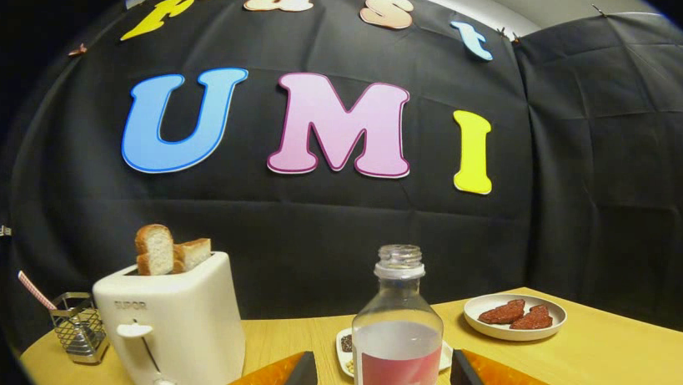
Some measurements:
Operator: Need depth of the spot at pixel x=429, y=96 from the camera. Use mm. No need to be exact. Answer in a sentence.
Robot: The distance between the lens and the spot at pixel x=429, y=96 is 739 mm.
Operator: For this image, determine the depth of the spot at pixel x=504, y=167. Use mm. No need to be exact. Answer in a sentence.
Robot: Seen from the camera, the spot at pixel x=504, y=167 lies at a depth of 819 mm.
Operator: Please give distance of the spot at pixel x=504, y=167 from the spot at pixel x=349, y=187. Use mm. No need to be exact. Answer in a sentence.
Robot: The actual distance between the spot at pixel x=504, y=167 and the spot at pixel x=349, y=187 is close to 580 mm.
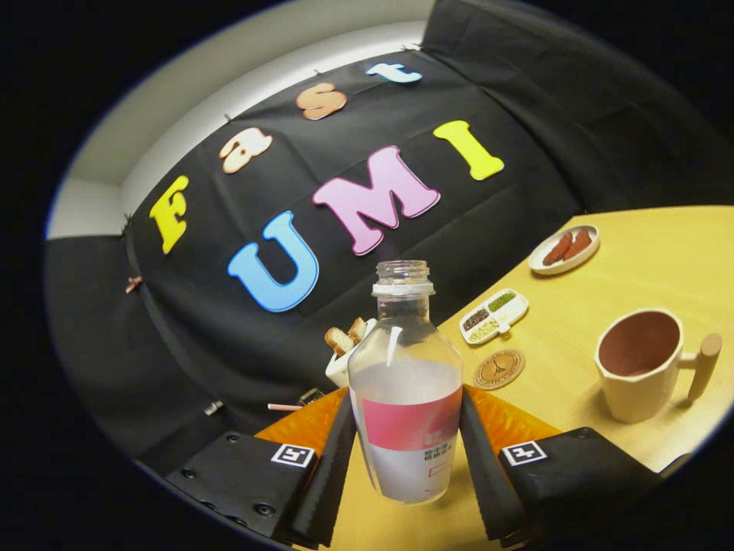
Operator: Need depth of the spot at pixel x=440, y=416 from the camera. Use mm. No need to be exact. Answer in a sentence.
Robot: The distance between the lens and the spot at pixel x=440, y=416 is 101 mm.
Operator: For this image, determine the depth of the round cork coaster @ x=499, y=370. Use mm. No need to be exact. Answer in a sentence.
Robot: Seen from the camera, the round cork coaster @ x=499, y=370 lies at a depth of 323 mm.
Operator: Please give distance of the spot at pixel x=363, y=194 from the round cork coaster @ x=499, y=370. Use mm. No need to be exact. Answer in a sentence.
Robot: The actual distance between the spot at pixel x=363, y=194 and the round cork coaster @ x=499, y=370 is close to 680 mm.
